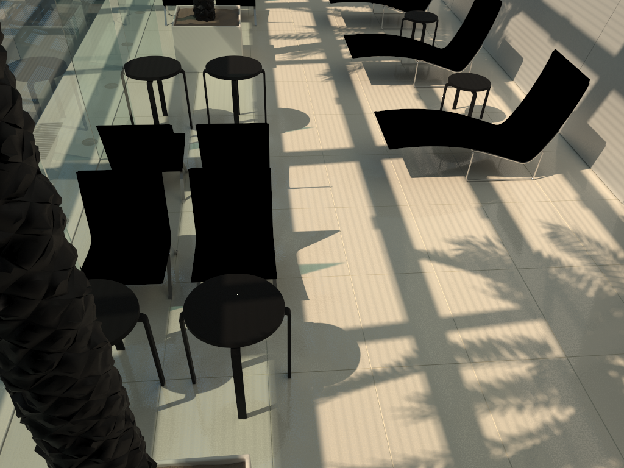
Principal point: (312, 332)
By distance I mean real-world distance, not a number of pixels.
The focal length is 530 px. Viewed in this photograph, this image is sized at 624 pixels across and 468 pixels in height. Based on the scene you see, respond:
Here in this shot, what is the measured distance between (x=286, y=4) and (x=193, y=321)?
974cm

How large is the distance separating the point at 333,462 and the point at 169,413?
124 cm

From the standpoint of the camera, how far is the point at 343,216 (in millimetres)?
5672

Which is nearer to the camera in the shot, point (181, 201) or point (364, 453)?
point (364, 453)

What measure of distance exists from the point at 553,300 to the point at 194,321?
3.30 m

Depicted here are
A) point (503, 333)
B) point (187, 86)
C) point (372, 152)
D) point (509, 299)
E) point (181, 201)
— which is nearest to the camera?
point (503, 333)

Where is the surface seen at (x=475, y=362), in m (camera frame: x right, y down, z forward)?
(1.33, 0.24, 4.32)

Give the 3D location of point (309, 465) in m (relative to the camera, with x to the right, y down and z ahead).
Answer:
(-0.02, 0.91, 3.63)

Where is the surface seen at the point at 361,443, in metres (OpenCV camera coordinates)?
(0.35, 0.78, 3.77)

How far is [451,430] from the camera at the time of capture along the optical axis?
12.7ft

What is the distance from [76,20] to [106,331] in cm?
373

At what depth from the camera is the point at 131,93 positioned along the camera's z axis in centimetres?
760

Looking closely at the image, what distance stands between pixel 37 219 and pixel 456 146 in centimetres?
568

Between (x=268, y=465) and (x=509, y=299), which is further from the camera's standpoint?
(x=509, y=299)

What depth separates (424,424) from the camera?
12.8 ft

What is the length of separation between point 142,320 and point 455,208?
3.78 m

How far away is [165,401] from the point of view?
13.0ft

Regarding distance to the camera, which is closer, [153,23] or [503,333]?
[503,333]

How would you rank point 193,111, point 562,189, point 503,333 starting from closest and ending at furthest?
point 503,333, point 562,189, point 193,111

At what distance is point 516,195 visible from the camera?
6065 millimetres

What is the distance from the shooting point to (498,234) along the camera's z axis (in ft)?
18.2

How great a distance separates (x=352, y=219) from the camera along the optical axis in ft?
18.5

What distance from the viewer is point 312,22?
999 cm
